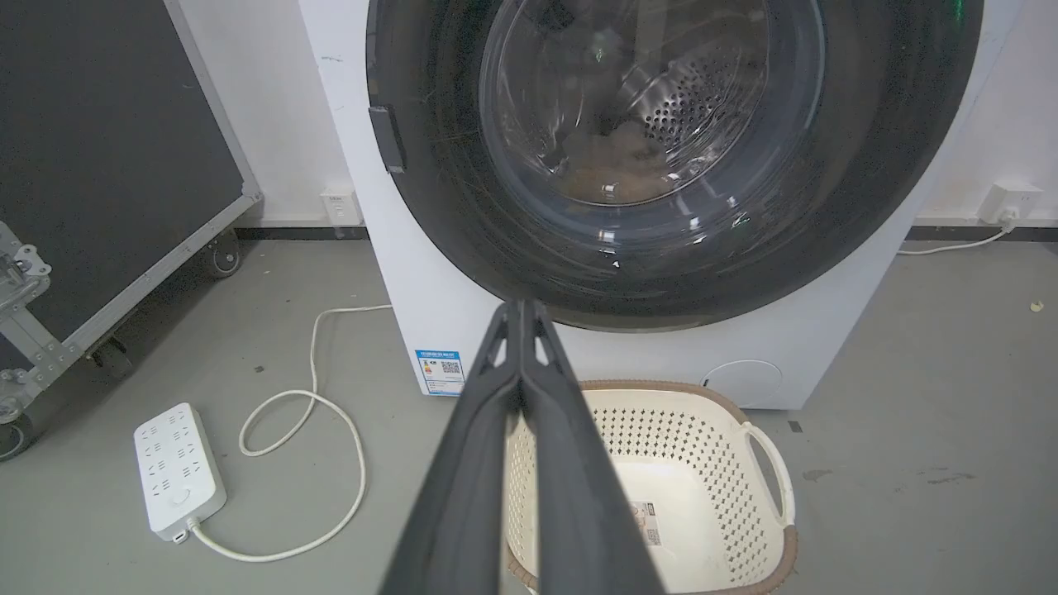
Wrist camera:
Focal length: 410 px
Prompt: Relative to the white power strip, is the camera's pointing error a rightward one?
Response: yes

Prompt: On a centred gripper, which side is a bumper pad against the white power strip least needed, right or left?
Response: right

